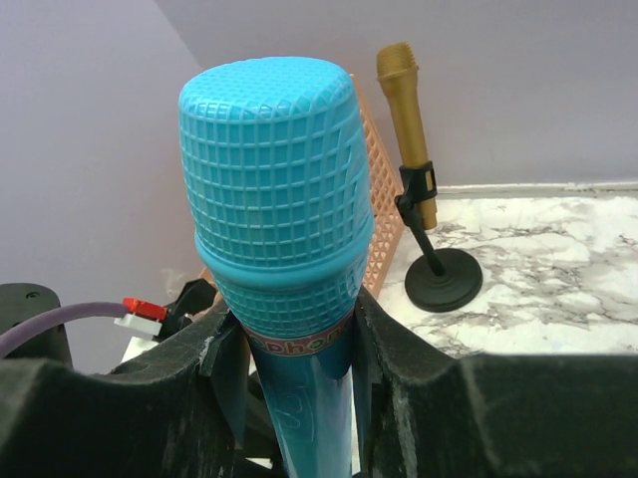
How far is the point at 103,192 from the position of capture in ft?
2.178

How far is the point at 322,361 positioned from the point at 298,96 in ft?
0.245

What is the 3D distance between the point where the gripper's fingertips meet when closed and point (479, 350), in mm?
409

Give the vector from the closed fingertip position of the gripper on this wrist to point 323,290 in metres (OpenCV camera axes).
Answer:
(0.006, -0.008, -0.056)

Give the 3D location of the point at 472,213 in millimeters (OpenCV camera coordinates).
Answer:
(253, -48, 658)

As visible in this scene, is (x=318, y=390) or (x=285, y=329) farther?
(x=318, y=390)

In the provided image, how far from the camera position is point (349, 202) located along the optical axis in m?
0.084

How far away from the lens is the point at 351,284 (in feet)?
0.328

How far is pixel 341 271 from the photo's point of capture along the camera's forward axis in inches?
3.58

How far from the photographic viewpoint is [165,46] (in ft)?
2.428

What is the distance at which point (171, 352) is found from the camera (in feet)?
0.276

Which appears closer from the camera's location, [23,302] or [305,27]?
[23,302]

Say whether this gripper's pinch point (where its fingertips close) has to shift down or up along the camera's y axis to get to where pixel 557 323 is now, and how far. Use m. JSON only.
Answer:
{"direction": "down", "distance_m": 0.078}

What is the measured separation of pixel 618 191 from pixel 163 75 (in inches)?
31.21

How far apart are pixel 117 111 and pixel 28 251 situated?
0.899 feet

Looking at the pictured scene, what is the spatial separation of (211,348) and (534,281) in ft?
1.737

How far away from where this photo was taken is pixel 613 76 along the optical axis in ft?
1.580

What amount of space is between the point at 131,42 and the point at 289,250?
2.561ft

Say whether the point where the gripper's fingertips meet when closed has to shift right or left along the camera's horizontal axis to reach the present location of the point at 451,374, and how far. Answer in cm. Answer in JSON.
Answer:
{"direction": "right", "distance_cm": 1.9}

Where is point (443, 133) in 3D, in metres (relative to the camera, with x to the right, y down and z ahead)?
(0.205, -0.183, 0.660)

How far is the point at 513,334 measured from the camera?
48.0 cm

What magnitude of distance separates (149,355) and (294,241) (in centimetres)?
4.0

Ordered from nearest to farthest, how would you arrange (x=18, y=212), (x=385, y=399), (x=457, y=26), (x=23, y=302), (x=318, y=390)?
1. (x=385, y=399)
2. (x=318, y=390)
3. (x=23, y=302)
4. (x=457, y=26)
5. (x=18, y=212)

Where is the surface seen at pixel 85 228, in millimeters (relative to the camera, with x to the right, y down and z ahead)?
(-394, -22, 644)

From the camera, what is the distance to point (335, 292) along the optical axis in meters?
0.096

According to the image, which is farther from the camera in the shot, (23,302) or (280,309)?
(23,302)

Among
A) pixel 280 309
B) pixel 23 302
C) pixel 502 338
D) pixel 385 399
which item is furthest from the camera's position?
pixel 502 338
